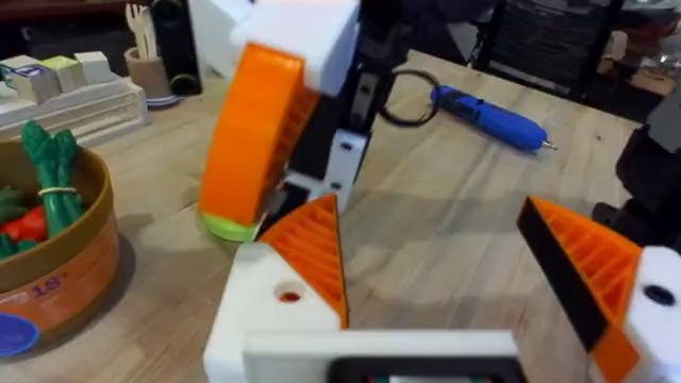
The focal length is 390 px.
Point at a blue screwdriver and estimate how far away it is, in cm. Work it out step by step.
Pixel: (495, 120)
Opposite edges: (434, 89), (555, 149)
Apparent span = √((555 − 434)² + (149 − 89)²) = 135 px
Real span ≈ 21.9 cm
Depth = focal length × real span ÷ apparent span = 390 × 21.9 ÷ 135 = 63.3 cm
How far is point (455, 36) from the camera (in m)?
2.072
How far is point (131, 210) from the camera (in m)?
0.392
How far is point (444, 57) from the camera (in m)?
1.867
